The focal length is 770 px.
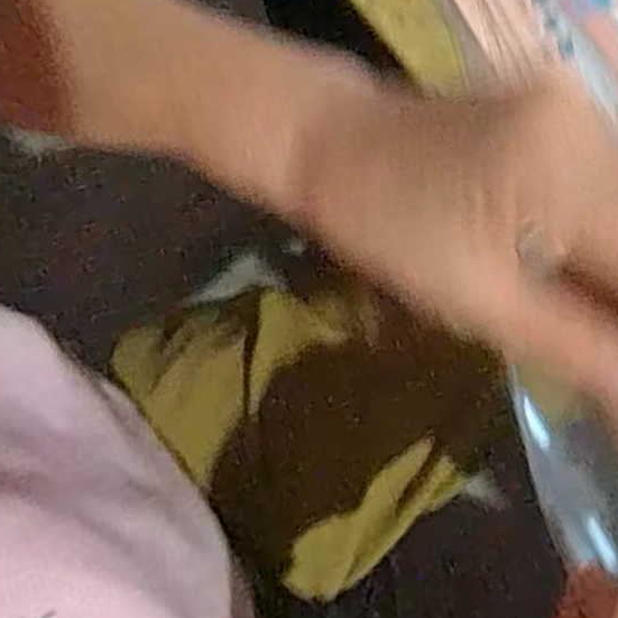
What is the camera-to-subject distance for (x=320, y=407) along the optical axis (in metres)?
0.429

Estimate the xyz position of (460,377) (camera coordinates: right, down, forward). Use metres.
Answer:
(0.084, 0.035, 0.418)

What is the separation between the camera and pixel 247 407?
1.417 feet

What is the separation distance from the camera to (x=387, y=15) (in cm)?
35.5

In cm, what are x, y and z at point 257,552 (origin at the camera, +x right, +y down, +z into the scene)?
(-2.3, 12.1, 42.2)

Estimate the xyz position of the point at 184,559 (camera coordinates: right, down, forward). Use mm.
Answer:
(-50, 104, 358)

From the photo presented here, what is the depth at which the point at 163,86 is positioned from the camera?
267mm

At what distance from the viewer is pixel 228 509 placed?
427mm

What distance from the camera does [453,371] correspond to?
0.418 meters

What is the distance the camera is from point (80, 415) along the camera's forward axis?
0.354 m

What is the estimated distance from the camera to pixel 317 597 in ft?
1.595

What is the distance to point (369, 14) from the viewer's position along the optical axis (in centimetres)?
35.6

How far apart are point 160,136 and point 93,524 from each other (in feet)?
0.501
